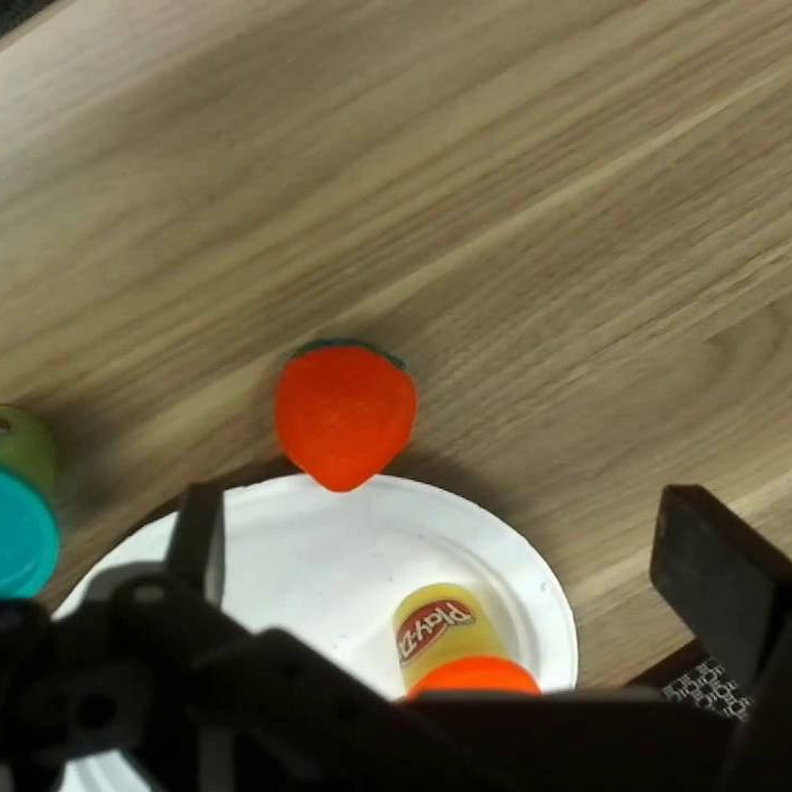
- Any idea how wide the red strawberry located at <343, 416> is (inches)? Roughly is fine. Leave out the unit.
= 2
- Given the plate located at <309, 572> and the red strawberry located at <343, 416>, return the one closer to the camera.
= red strawberry
